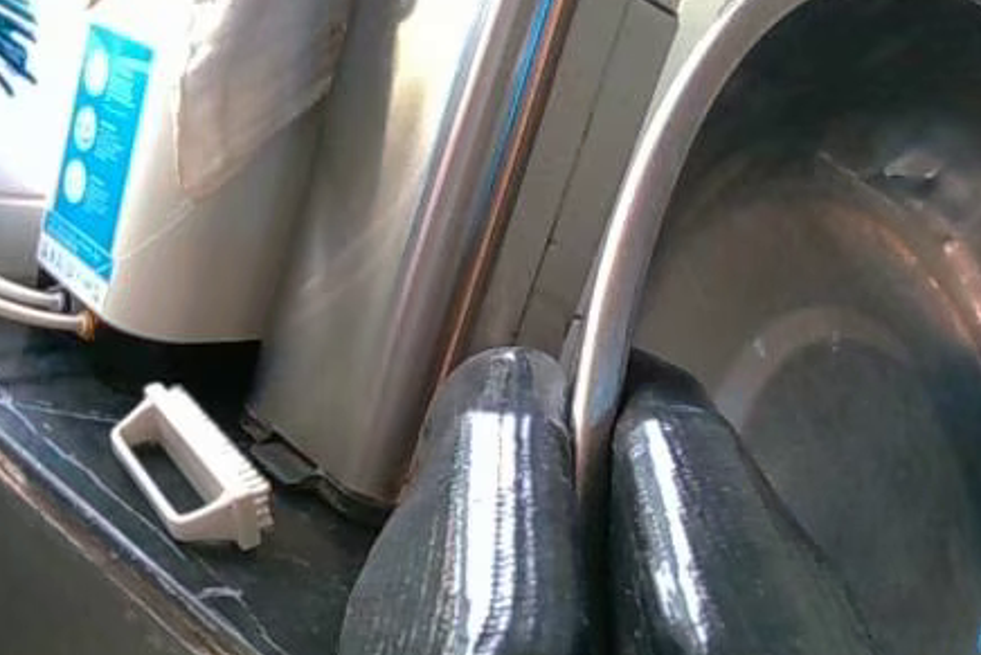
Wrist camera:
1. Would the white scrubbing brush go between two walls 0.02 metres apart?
no
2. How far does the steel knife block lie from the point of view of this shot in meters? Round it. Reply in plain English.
About 0.34 metres from the camera.
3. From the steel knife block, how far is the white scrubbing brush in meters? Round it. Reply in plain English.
About 0.13 metres apart.
